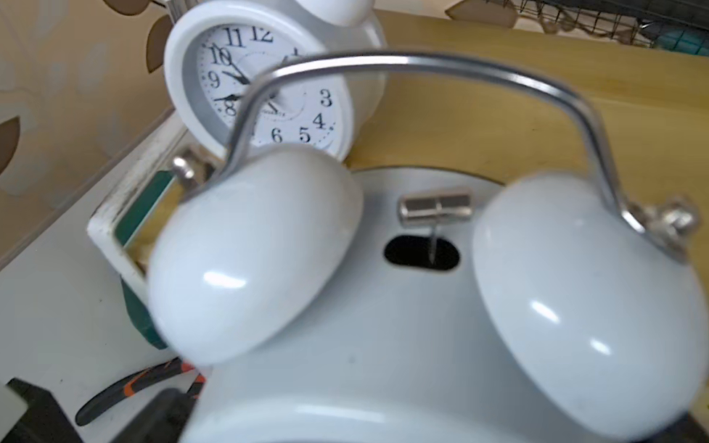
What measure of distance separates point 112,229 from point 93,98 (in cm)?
59.9

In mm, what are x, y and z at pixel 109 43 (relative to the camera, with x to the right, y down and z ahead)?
(-345, -240, 696)

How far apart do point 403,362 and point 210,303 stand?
29 millimetres

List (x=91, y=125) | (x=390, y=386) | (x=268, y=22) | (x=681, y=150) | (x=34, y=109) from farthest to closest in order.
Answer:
(x=91, y=125), (x=34, y=109), (x=681, y=150), (x=268, y=22), (x=390, y=386)

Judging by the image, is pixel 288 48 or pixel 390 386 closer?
pixel 390 386

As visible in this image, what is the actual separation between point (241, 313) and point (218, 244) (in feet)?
0.033

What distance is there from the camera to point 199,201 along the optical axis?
8.4 centimetres

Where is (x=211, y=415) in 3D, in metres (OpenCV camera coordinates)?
(-0.020, 0.025, 0.078)

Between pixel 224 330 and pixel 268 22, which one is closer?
pixel 224 330

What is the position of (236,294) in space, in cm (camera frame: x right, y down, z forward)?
(-1.7, 0.9, 7.6)

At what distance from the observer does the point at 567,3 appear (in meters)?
0.302

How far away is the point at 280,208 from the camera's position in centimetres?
7.9

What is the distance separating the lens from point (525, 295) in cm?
7.0

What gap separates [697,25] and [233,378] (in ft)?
1.061

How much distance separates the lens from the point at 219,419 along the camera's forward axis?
0.251ft

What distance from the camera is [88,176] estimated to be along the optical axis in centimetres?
74.8

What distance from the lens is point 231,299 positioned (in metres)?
0.076

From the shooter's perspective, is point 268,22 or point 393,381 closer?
point 393,381

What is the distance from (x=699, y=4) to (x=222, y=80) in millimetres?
272

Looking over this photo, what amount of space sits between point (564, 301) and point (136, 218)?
19.1 centimetres

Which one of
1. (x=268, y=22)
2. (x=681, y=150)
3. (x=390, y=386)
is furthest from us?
(x=681, y=150)

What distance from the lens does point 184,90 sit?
0.204m

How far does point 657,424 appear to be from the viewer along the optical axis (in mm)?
71
